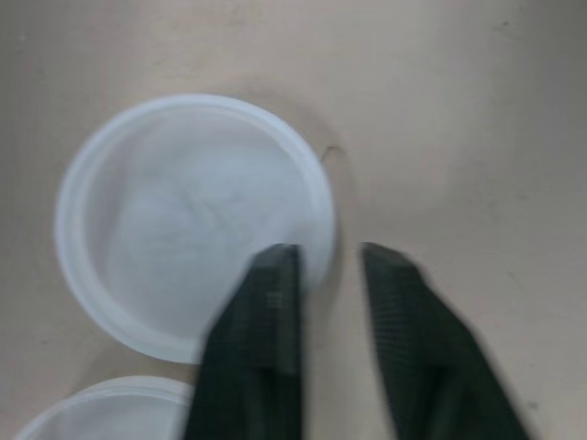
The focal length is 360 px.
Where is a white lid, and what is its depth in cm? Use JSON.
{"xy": [193, 182], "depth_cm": 9.7}
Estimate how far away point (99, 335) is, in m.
0.097
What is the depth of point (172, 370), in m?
0.098
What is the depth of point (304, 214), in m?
0.099
